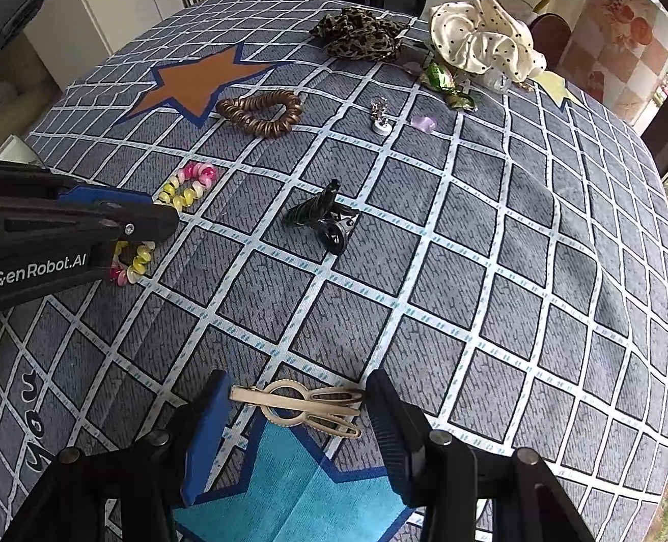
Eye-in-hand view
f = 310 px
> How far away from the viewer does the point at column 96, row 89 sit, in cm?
The point at column 96, row 89 sits about 24.5cm away.
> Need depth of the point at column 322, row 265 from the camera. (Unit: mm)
Roughly 150mm.
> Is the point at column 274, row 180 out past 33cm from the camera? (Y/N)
N
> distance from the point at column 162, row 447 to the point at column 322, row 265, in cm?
Looks like 10.6cm.
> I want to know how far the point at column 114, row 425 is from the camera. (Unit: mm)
Somewhere near 113mm.
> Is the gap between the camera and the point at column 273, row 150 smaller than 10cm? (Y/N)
N
